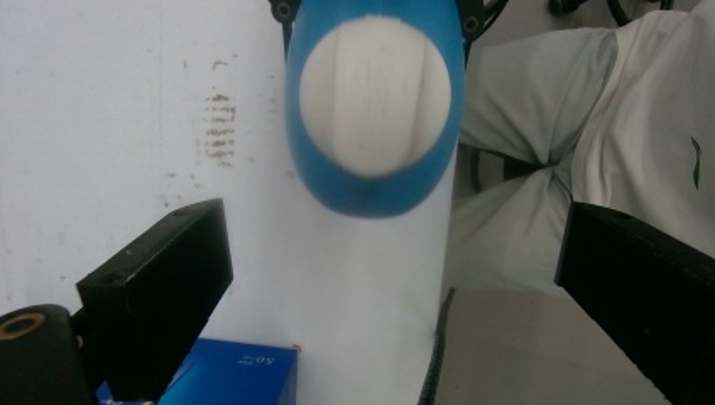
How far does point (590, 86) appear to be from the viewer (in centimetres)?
44.8

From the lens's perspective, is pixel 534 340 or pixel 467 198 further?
pixel 534 340

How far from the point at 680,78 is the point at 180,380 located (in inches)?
23.39

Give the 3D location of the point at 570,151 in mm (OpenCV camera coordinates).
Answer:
(294, -71, 504)

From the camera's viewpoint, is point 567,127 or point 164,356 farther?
point 567,127

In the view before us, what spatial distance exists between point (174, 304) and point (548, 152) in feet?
1.768

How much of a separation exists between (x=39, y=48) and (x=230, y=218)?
0.841 ft

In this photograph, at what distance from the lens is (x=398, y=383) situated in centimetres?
39.8

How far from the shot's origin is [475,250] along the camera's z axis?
1.646ft

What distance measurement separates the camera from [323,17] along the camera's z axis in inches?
3.67

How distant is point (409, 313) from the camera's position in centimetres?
38.6

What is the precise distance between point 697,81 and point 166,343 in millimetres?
522

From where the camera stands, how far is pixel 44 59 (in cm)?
36.9

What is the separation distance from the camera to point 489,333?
3.523ft

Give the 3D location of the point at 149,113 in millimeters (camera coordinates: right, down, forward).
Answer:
(-212, -90, 371)

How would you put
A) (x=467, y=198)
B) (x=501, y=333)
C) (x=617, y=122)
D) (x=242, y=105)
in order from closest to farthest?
1. (x=242, y=105)
2. (x=617, y=122)
3. (x=467, y=198)
4. (x=501, y=333)

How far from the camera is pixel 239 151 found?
37.2cm

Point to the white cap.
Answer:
(376,97)
